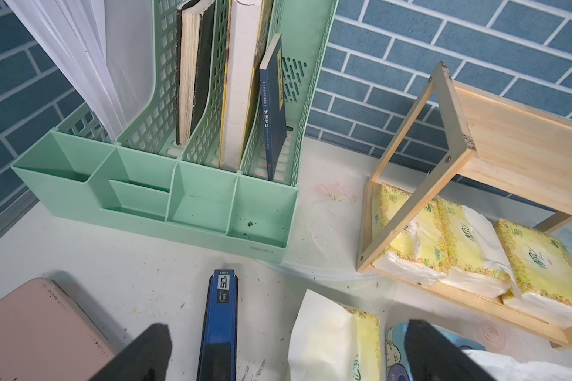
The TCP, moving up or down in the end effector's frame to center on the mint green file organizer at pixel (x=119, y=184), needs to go 2.3 in down.
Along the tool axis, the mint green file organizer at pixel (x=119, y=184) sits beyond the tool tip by 8.9 in.
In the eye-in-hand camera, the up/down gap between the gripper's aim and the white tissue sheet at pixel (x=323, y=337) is 6.7 in down.
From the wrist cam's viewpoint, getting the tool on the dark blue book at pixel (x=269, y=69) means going up.
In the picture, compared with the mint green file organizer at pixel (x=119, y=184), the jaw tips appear lower.
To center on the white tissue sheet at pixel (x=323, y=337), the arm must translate right.
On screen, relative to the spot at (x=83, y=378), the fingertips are higher.
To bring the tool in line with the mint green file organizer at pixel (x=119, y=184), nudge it left.
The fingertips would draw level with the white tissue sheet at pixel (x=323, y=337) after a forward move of 4.3 in.
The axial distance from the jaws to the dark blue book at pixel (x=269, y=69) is 11.9 in.
